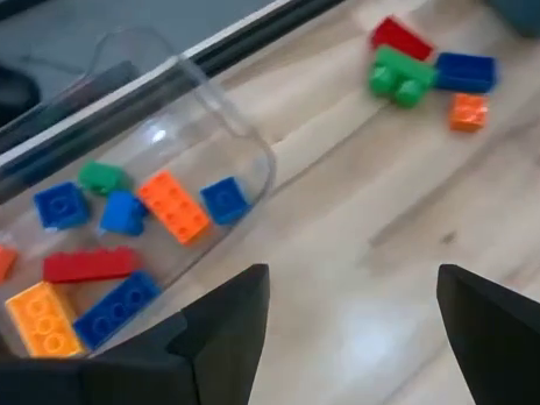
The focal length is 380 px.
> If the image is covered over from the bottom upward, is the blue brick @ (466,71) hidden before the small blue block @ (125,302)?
no
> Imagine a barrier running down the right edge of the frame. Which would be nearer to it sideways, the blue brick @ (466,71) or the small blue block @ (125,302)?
the blue brick
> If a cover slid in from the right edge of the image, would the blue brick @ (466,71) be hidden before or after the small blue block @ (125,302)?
before
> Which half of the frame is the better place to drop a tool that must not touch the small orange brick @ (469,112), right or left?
left
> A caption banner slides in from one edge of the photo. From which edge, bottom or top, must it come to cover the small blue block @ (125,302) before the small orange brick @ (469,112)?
bottom
